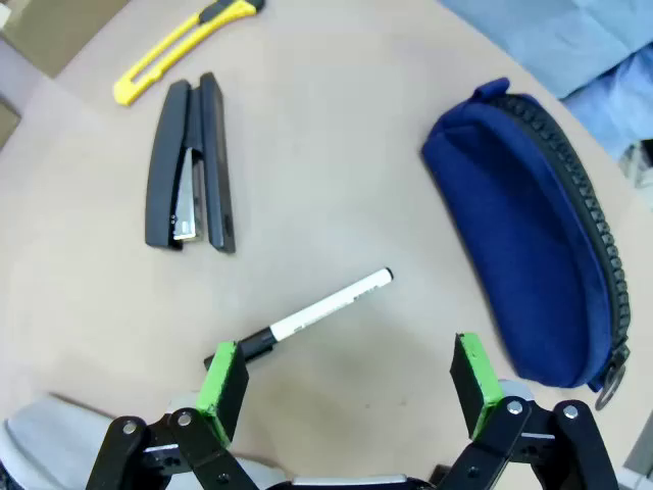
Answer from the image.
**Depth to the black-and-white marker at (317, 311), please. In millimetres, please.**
242mm.

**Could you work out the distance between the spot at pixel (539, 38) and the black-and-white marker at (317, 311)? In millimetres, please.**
329mm.

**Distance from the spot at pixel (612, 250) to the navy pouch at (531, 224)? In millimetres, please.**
60mm.

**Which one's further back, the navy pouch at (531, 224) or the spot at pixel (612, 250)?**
The navy pouch at (531, 224).

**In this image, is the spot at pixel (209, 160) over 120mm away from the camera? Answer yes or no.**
Yes.

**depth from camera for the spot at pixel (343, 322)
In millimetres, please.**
247mm.

